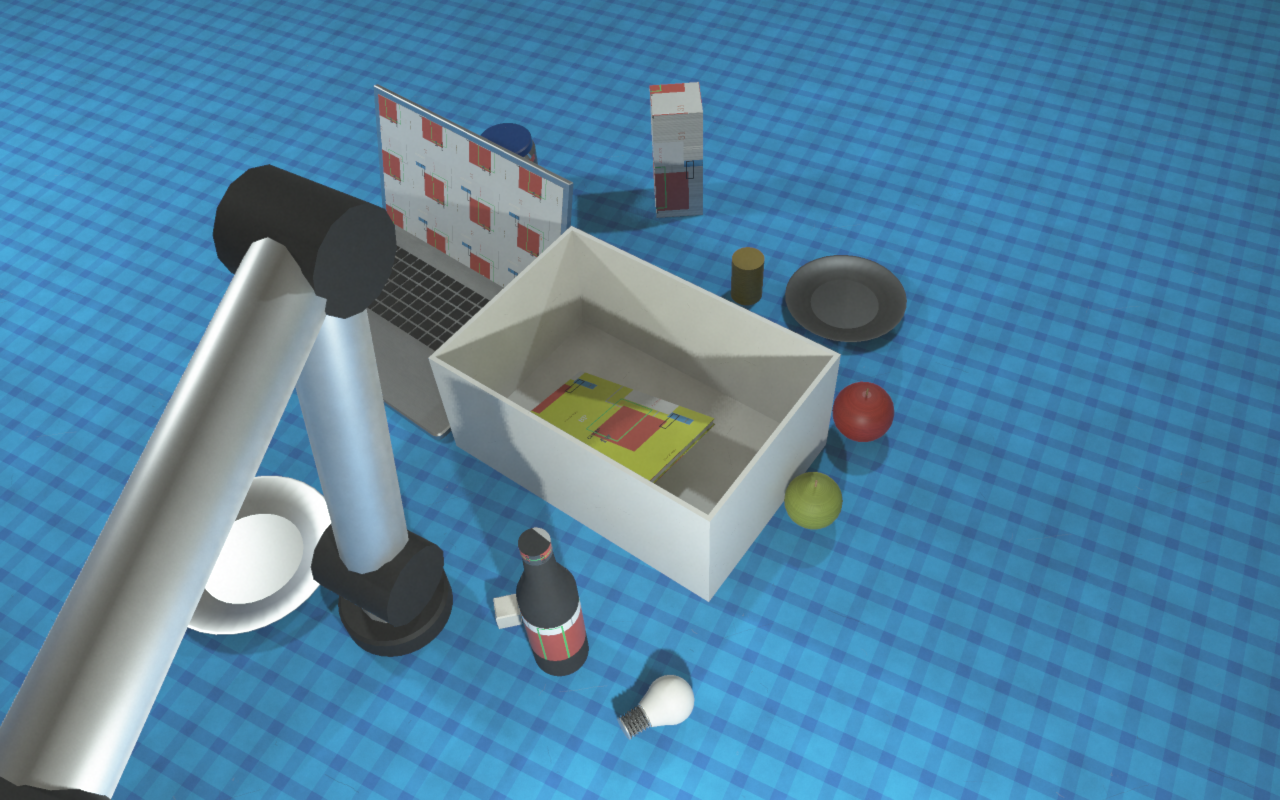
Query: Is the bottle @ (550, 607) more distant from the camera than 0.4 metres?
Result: yes
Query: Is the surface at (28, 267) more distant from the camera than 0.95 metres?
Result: yes
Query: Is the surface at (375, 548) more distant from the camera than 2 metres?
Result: no
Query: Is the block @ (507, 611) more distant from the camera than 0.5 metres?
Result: yes
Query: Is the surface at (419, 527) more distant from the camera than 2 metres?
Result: no
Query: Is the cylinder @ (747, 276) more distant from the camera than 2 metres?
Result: no
